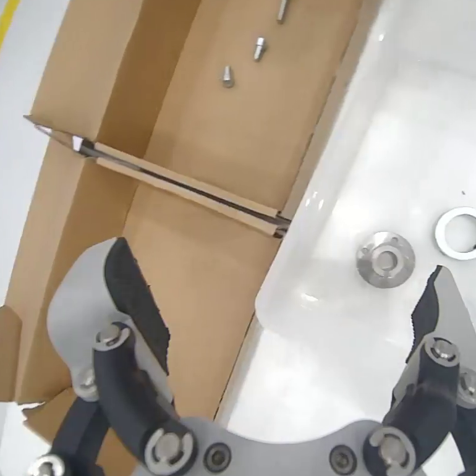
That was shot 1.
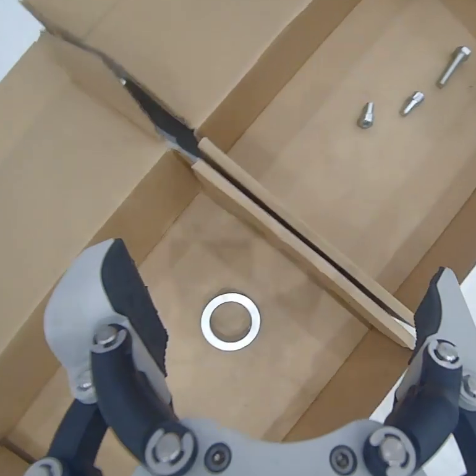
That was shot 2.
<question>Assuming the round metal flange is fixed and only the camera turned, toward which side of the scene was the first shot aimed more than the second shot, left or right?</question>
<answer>Left</answer>
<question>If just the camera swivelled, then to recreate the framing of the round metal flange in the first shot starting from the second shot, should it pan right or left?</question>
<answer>Left</answer>
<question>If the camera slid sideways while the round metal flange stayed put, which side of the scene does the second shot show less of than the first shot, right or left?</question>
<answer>Left</answer>
